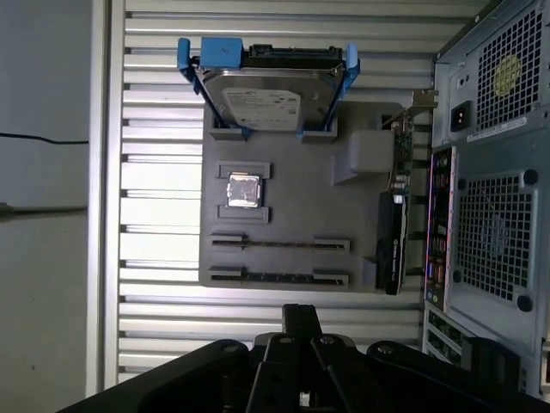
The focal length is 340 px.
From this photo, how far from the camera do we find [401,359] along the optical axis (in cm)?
9.9

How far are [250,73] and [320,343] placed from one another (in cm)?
17.8

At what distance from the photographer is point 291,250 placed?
1.201ft

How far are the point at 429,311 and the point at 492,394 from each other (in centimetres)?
29.7

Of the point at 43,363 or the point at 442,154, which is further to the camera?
the point at 43,363

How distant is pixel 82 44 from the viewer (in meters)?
1.17

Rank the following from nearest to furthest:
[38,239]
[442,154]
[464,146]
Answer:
[464,146]
[442,154]
[38,239]

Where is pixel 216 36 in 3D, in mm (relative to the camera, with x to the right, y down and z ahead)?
(-65, -192, 373)

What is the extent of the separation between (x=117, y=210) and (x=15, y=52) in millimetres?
1234

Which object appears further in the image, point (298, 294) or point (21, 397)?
point (21, 397)

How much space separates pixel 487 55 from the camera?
29.2cm

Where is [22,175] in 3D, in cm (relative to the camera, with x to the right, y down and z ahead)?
(-89.1, -12.5, 118.3)

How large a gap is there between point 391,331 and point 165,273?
0.848ft

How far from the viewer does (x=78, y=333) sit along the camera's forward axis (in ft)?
3.84

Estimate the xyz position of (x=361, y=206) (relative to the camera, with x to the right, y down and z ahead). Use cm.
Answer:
(9.2, -0.5, 36.5)

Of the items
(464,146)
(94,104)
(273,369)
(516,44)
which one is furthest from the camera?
(94,104)

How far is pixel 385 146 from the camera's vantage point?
0.23 meters

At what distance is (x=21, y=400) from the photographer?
1184mm

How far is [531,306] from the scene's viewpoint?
8.41 inches

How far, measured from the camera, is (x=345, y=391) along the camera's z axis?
0.257 ft

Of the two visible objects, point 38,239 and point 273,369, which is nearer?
point 273,369

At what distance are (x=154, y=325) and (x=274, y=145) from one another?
240mm

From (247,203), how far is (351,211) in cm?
11.2
